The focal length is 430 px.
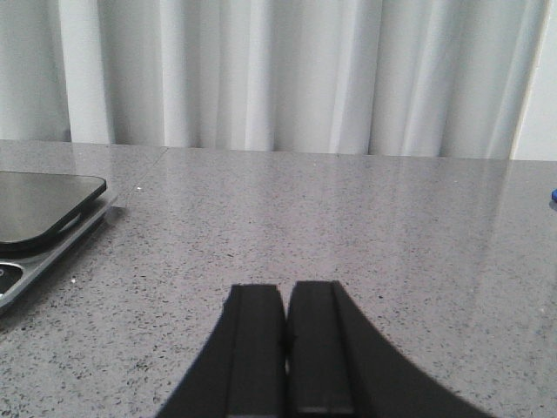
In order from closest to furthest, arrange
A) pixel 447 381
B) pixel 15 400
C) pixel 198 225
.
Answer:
1. pixel 15 400
2. pixel 447 381
3. pixel 198 225

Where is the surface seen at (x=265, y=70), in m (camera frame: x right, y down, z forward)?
(-0.015, -0.198, 0.662)

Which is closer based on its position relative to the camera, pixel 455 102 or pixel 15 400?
pixel 15 400

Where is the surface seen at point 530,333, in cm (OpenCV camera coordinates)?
(16.8, 8.9, 28.4)

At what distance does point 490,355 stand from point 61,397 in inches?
9.54

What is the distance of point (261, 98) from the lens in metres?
0.679

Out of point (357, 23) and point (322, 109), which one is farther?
point (322, 109)

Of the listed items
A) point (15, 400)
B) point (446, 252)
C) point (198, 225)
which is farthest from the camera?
point (198, 225)

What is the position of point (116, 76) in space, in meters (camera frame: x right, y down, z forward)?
(-0.248, -0.191, 0.671)

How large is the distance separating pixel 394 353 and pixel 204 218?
1.210ft

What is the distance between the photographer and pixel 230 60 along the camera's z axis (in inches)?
26.59

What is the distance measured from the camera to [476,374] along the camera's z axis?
0.809 ft

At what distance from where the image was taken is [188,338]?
26.3 cm

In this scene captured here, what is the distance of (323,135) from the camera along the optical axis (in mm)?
723

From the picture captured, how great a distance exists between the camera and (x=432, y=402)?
6.3 cm

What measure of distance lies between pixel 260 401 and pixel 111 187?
1.567 feet

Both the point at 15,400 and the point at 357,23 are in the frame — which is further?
the point at 357,23

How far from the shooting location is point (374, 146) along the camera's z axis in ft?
2.407

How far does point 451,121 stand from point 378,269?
465mm

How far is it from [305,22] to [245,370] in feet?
2.176

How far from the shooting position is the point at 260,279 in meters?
0.331

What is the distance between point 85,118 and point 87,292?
0.458 metres

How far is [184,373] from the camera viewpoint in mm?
236
